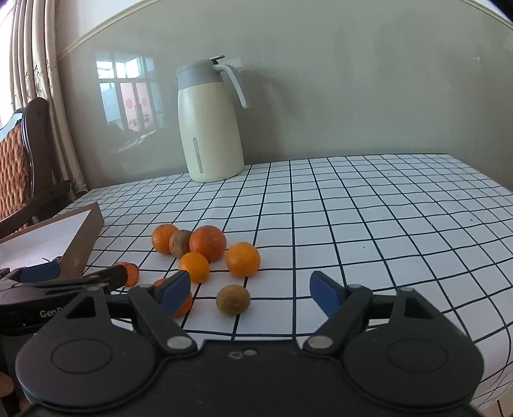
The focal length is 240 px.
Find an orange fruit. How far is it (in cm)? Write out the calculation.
Position in the image: (243, 257)
Edges: (239, 242), (246, 276)
Span in the image = √((246 - 239)² + (276 - 242)²) = 35 px
Actual span ≈ 3.4 cm
Distance = focal length × actual span / span in the image = 240 × 3.4 / 35 = 23.3 cm
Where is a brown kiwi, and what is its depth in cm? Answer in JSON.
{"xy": [234, 299], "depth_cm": 18.2}
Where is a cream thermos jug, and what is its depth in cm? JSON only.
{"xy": [207, 120], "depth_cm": 46.0}
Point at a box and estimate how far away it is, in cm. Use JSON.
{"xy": [68, 235], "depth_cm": 38.4}
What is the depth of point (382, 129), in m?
0.525
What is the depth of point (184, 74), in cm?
42.8
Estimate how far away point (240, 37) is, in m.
0.475
